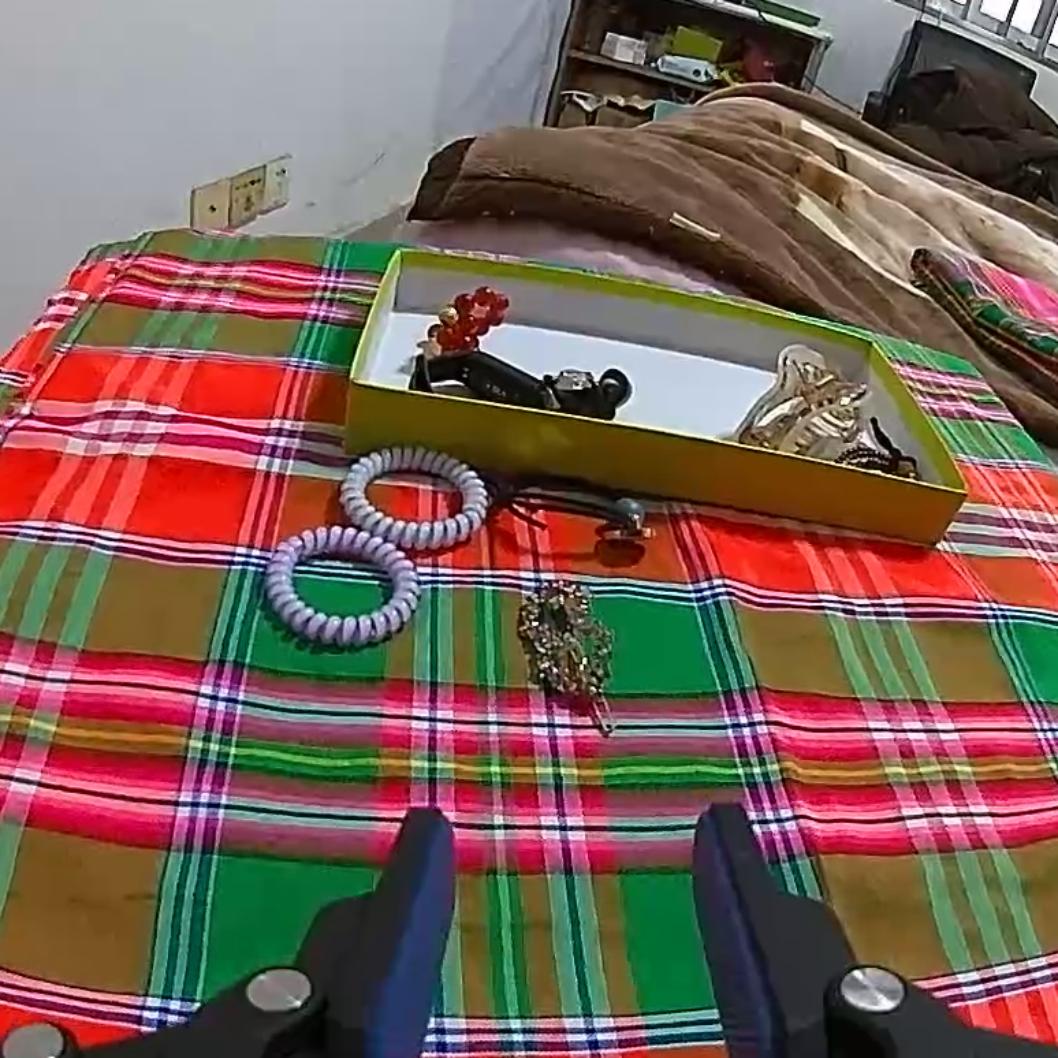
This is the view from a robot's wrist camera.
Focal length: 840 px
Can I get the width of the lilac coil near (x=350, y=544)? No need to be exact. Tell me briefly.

Maybe 5 centimetres.

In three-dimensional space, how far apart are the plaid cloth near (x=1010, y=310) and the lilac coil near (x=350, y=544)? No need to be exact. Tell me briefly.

Around 83 centimetres, point to point.

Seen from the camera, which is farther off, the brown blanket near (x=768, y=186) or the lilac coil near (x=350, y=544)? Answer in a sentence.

The farther one is the brown blanket.

